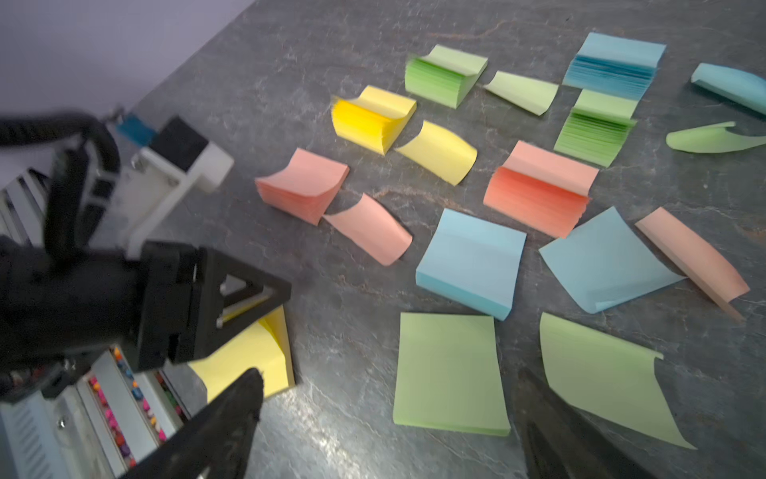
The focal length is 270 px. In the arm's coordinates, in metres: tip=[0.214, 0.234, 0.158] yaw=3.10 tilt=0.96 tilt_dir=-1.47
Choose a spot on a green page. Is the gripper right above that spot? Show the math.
Green page: pixel (600, 381)
Going straight down, the gripper lands at: (418, 385)
Offset right in the image ≈ 0.131 m
Offset up in the image ≈ 0.004 m
Image right, in the arm's axes = (cos(yaw), sin(yaw)) = (cos(3.10), sin(3.10)) = (-0.999, 0.042)
Image up, in the arm's axes = (-sin(yaw), cos(yaw)) = (-0.042, -0.999)
Move = offset right × image right + offset up × image up = 0.131 × (-0.999, 0.042) + 0.004 × (-0.042, -0.999) = (-0.131, 0.002) m
Goal = tip + move = (0.214, 0.234) + (-0.131, 0.002) = (0.083, 0.236) m
Length of the move = √((-0.131)² + 0.002²) = 0.131 m
Lined up (within 0.02 m)? 0.131 ≥ 0.02, so no
